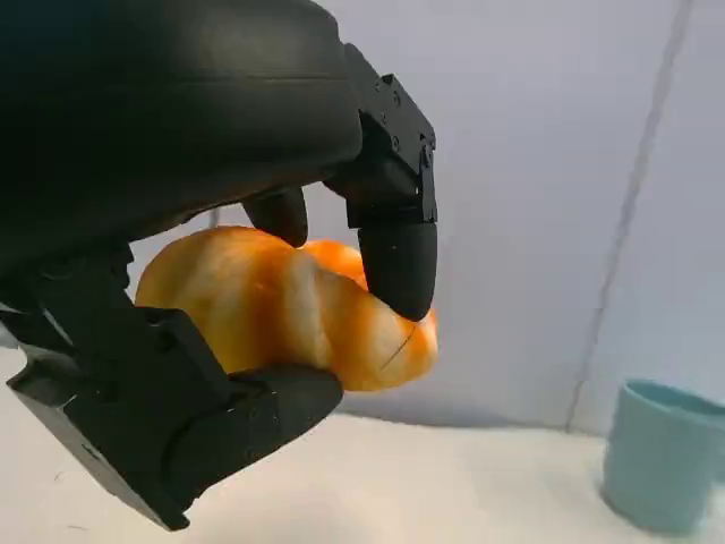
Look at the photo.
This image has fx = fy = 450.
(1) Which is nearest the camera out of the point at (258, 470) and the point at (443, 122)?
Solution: point at (258, 470)
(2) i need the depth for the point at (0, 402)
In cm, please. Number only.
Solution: 35.7
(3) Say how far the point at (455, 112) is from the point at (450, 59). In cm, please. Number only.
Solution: 4.7
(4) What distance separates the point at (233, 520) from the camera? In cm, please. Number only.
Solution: 28.1
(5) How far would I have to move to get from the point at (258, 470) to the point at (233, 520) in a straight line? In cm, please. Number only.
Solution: 5.6
